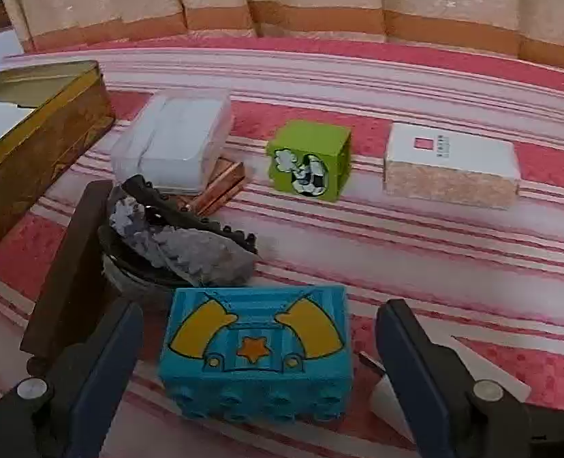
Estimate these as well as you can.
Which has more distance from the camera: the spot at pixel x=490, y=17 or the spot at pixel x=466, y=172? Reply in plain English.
The spot at pixel x=490, y=17 sits farther back.
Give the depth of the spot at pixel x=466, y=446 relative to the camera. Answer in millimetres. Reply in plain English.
I'd say 66mm.
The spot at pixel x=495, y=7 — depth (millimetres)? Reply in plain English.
Estimated at 351mm.
